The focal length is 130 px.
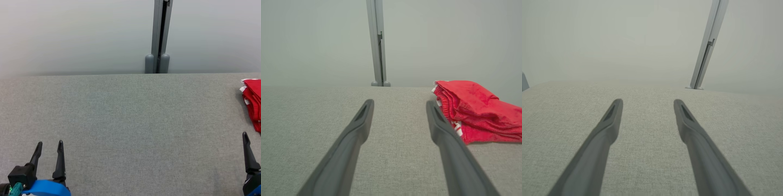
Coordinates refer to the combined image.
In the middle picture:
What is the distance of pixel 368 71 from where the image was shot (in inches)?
28.36

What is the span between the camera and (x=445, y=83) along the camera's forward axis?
32.1 cm

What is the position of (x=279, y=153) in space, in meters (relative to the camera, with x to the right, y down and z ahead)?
(-0.198, 0.098, 0.243)

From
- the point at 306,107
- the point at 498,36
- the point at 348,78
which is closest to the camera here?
the point at 306,107

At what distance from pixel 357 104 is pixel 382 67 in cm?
40.6

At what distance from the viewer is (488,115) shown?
23.9 centimetres

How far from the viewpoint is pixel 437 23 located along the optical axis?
55.8 cm

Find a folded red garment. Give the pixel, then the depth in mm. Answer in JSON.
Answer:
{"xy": [478, 111], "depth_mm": 241}

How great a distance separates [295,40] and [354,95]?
531 mm

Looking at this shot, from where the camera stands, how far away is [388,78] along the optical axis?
0.74 meters

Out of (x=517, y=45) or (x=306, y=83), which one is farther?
(x=306, y=83)

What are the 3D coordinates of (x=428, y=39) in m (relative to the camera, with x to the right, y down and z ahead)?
(0.173, -0.272, 0.599)

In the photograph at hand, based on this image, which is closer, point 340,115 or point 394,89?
point 340,115

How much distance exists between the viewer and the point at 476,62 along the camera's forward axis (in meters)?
0.62

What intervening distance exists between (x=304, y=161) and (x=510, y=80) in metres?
0.90

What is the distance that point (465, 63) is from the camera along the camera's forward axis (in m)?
0.64

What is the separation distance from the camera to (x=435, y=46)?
0.61 metres

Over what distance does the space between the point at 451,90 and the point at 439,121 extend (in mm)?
208
